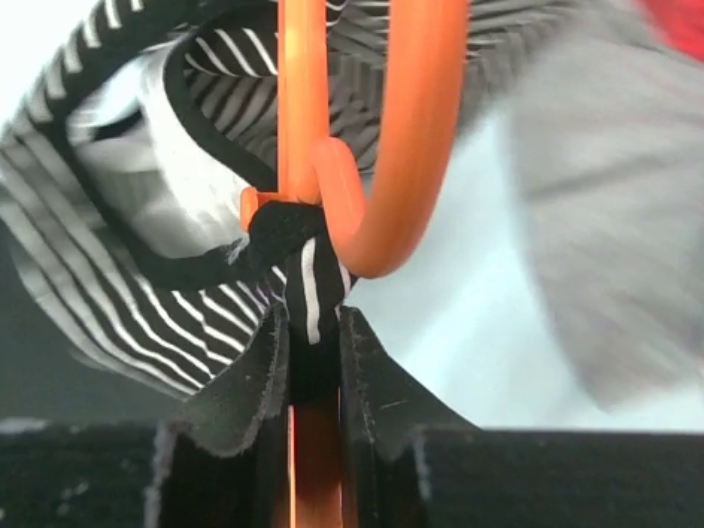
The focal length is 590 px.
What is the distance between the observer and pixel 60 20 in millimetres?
425

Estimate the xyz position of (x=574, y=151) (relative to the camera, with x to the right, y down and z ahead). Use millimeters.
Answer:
(132, -67, 350)

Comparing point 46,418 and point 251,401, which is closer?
point 251,401

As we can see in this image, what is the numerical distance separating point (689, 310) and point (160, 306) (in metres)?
0.29

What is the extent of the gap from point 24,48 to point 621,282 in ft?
1.48

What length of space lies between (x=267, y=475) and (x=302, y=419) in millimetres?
48

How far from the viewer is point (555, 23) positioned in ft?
1.20

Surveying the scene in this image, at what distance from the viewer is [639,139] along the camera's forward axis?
338 millimetres

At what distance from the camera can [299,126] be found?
5.33 inches

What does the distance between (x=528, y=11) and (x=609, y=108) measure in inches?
3.10

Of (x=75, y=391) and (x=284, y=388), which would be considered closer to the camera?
(x=284, y=388)

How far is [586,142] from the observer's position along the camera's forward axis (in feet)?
1.14

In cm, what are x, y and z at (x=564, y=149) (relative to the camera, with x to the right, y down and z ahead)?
(12.7, -6.8, 35.3)

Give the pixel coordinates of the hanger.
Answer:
(303,70)

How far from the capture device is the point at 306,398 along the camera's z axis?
0.12 meters

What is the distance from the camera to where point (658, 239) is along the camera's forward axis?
0.34 meters

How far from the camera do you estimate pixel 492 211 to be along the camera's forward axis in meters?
0.36

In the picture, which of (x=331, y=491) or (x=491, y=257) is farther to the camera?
(x=491, y=257)
